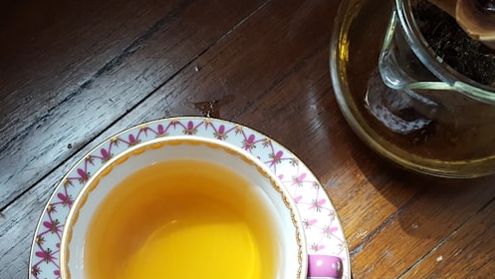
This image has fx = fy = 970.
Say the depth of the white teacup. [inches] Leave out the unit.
17.0
